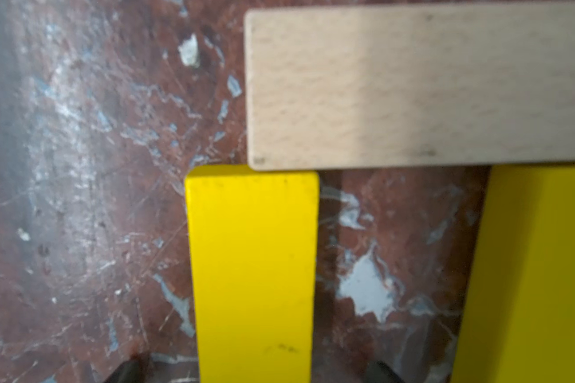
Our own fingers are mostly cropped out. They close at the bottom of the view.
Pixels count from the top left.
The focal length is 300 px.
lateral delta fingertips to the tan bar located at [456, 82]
Right by 4.0 cm
